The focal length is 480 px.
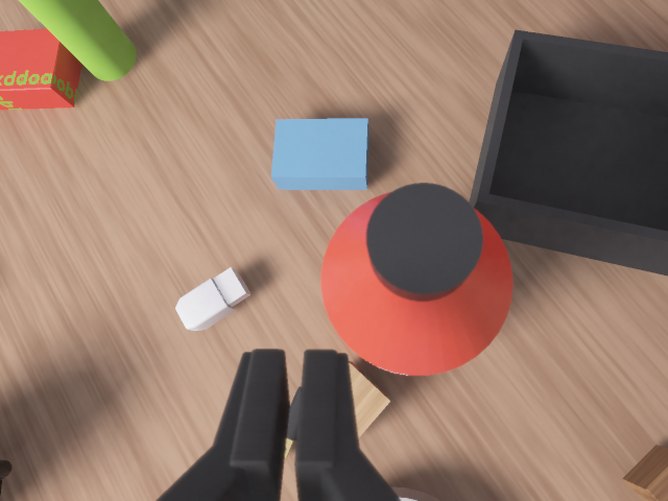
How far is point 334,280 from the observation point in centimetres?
17.1

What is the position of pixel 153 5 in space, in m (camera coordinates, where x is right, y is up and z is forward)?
(-0.143, 0.194, 0.383)

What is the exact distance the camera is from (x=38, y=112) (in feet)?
1.219

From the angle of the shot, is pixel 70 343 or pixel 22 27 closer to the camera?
pixel 70 343

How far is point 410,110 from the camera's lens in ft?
1.098

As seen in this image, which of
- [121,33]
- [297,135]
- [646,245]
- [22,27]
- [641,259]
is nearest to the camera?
[646,245]

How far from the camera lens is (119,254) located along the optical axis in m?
0.334

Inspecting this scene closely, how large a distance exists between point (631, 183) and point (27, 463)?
41.8 centimetres

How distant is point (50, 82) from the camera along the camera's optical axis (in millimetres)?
344

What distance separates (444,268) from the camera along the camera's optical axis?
0.123 metres

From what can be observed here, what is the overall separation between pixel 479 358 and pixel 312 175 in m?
0.152

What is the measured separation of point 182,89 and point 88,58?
2.57 inches

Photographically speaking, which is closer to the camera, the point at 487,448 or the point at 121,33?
the point at 487,448

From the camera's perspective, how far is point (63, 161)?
358 mm

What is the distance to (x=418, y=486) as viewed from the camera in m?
0.276

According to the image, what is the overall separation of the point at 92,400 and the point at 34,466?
5.2 cm

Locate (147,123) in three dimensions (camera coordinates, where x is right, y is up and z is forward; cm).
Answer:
(-13.7, 9.4, 35.7)
